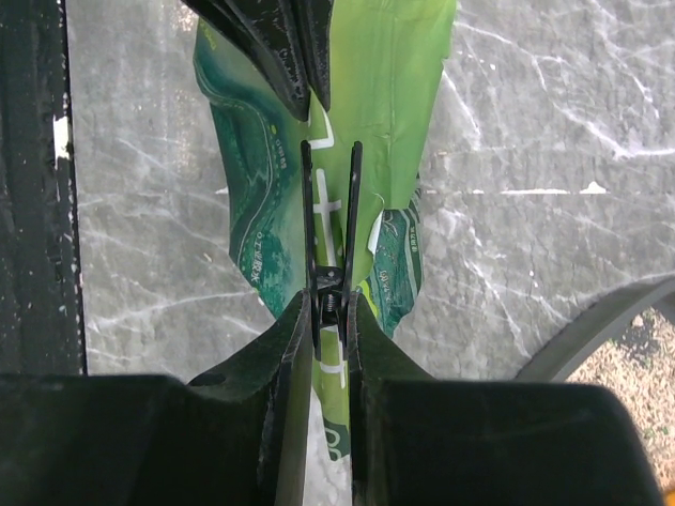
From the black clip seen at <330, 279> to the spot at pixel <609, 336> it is 25.7 centimeters.
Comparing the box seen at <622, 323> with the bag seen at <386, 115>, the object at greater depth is the box.
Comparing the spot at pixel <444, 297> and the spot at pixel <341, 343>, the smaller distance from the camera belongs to the spot at pixel <341, 343>.
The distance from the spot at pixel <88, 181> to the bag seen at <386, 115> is 24.0 centimeters.
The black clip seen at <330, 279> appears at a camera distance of 14.8 centimeters.
